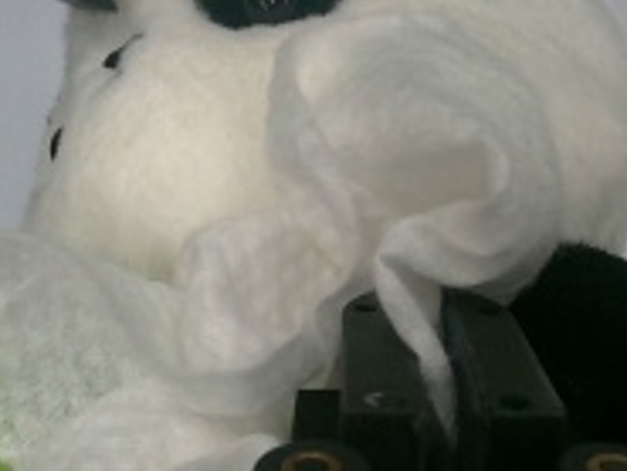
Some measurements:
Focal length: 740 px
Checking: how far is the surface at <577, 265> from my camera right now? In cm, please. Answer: Its depth is about 11.3 cm.
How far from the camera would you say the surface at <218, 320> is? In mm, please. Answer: Estimated at 111 mm.
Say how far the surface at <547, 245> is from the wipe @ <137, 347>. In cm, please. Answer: That's roughly 6.7 cm.
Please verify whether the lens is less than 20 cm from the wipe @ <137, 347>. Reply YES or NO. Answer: YES.
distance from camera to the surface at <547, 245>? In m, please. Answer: Somewhere near 0.109 m.
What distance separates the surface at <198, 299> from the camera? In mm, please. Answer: The camera is 112 mm from the surface at <198, 299>.
